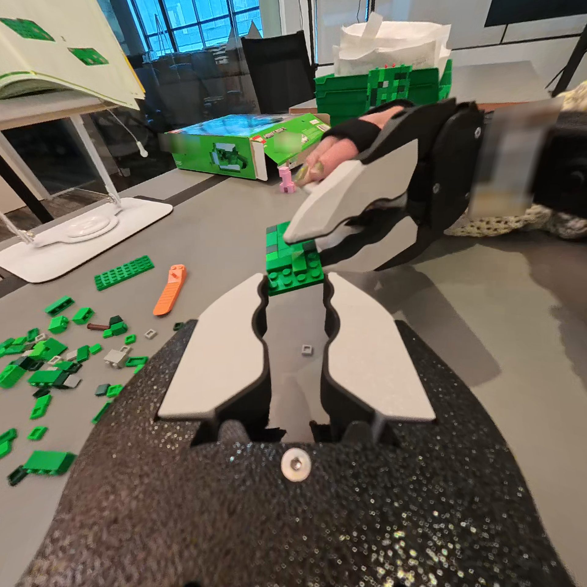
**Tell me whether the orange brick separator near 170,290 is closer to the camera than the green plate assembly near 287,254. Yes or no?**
No.

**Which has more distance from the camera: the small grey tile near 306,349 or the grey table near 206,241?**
The grey table.

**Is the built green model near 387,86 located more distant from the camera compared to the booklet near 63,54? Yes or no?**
Yes.

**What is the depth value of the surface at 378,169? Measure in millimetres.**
134 mm.

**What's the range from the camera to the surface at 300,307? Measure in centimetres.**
23.7 cm.

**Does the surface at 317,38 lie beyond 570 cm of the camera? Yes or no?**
No.

